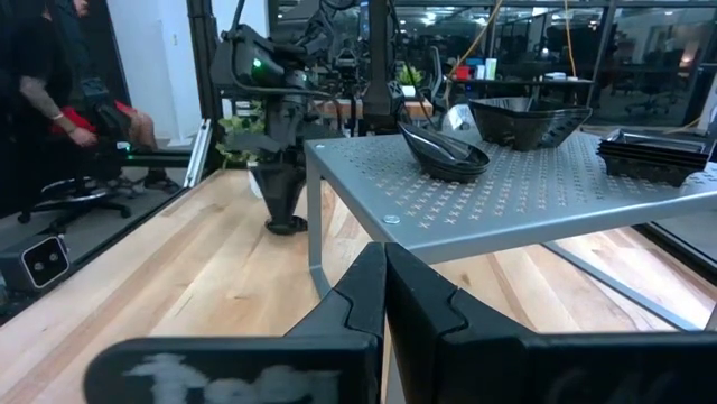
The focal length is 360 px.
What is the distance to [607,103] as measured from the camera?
4349 millimetres

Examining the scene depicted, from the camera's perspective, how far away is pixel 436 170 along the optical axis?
10.23 inches

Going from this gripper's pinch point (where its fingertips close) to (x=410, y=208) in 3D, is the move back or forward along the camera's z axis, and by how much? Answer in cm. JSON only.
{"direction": "forward", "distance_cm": 10.5}

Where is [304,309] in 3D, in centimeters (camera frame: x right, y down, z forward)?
(-5.3, 10.6, 36.4)

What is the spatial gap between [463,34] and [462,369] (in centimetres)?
442.9

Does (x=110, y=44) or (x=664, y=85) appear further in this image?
(x=664, y=85)

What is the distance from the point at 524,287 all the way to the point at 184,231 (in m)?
0.447

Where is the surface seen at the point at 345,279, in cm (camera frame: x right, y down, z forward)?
(-0.2, 1.7, 7.9)

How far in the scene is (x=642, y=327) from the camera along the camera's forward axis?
351mm

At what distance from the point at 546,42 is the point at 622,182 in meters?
4.538

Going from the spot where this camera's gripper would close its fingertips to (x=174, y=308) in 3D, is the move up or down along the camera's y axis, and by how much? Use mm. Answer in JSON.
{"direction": "down", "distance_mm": 86}

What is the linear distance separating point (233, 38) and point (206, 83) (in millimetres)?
369

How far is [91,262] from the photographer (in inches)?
17.01

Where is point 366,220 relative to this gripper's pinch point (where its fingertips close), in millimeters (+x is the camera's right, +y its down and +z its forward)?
(-5, -8, 101)

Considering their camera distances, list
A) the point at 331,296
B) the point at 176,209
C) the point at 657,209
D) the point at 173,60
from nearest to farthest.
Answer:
the point at 331,296 < the point at 657,209 < the point at 176,209 < the point at 173,60

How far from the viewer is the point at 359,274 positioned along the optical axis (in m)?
0.082

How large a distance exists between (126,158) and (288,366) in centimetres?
94.4

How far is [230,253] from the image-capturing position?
0.461m

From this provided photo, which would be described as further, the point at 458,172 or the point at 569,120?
the point at 569,120

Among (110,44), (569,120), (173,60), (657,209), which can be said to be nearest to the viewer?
(657,209)

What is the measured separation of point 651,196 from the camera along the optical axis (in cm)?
23.4

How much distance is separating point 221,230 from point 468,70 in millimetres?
3934

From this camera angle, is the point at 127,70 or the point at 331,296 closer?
the point at 331,296

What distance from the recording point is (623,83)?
429.1 cm

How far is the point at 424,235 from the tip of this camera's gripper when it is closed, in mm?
79

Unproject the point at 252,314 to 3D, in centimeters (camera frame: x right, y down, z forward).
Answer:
(-10.2, 10.9, 35.4)

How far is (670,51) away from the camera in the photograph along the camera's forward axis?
424.3 cm
